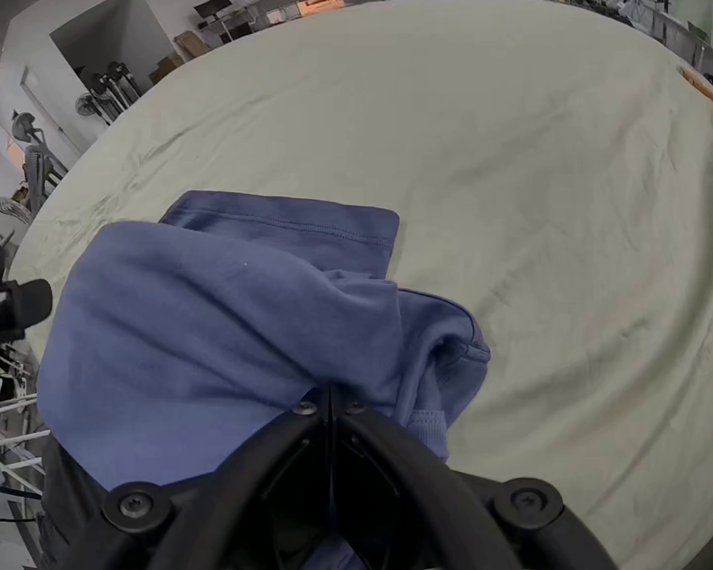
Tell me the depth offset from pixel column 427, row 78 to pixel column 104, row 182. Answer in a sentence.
My estimate is 109mm.
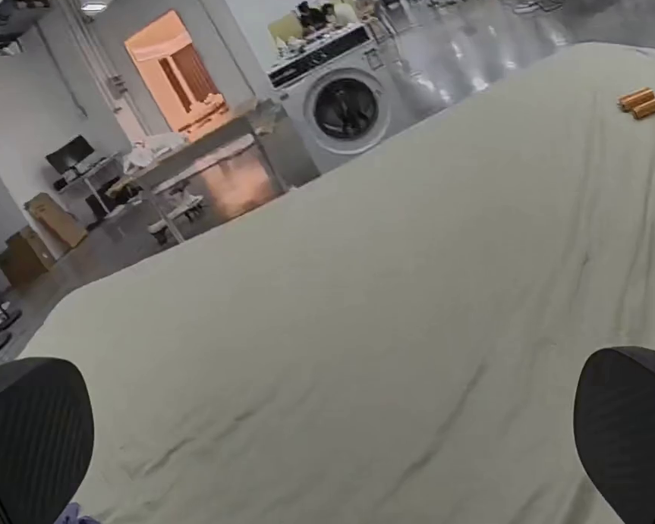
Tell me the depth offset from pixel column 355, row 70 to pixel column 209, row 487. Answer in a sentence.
My estimate is -1590mm.
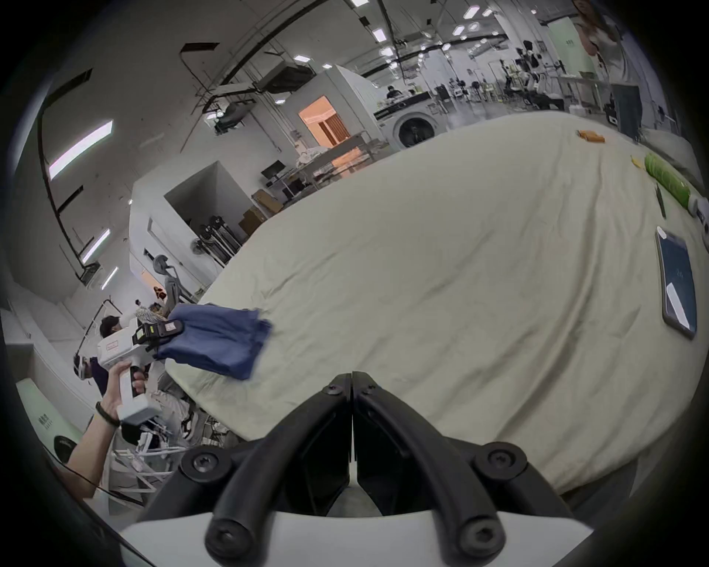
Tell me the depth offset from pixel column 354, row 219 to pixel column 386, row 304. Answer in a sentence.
My estimate is -259mm.
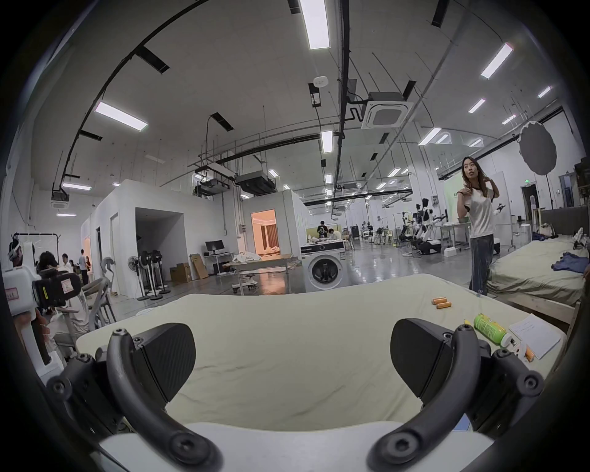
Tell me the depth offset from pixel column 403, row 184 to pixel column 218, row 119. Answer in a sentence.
My estimate is -3225mm.
